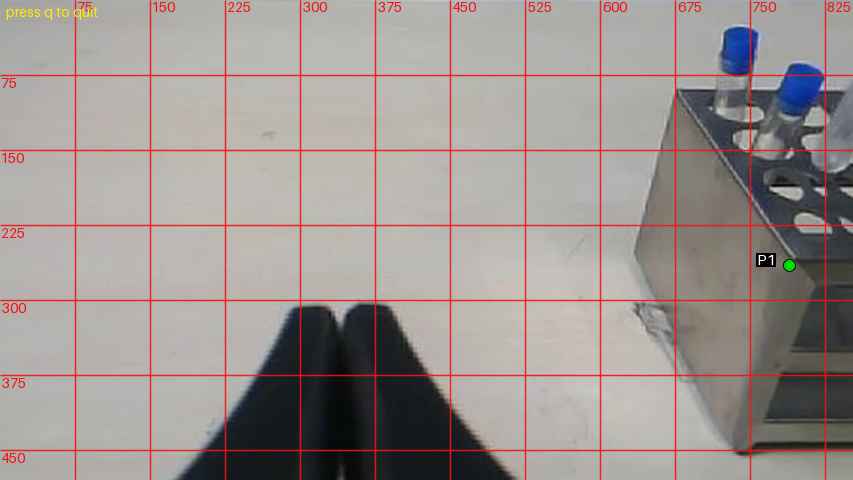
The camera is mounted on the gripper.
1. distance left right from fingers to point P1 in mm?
149 to the right
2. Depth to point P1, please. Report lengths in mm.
309
